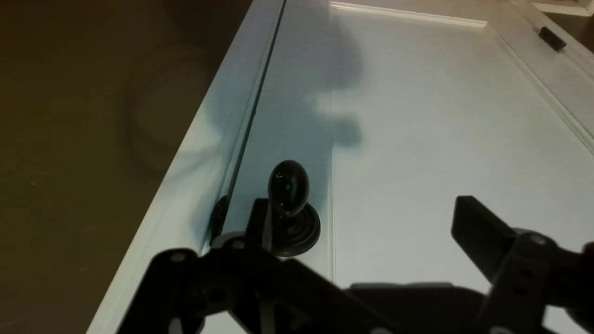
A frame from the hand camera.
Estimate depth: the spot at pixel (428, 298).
Roughly 9.1 centimetres.
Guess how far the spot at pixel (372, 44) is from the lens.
Roughly 63.2 centimetres.
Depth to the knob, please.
Roughly 26.9 centimetres.
